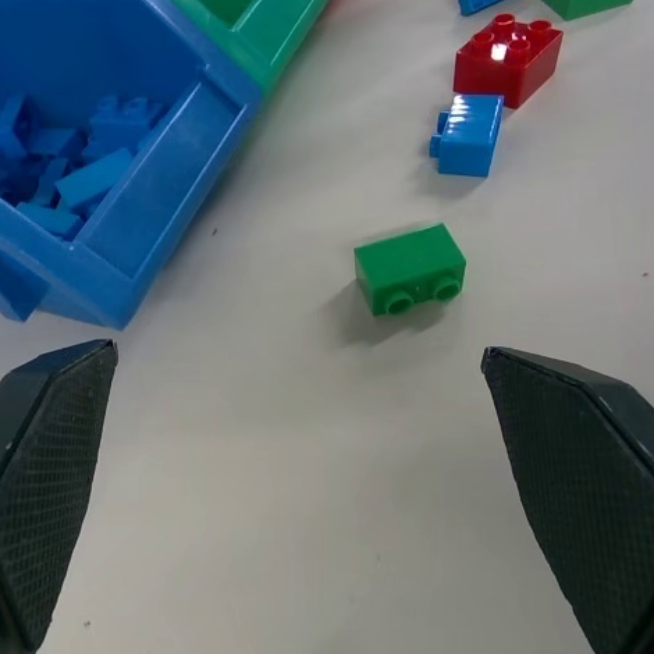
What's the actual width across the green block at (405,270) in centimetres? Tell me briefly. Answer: Probably around 2.3 cm.
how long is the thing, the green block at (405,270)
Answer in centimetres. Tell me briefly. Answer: My estimate is 3.4 cm.
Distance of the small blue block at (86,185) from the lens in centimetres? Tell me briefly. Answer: 22.3 cm from the camera.
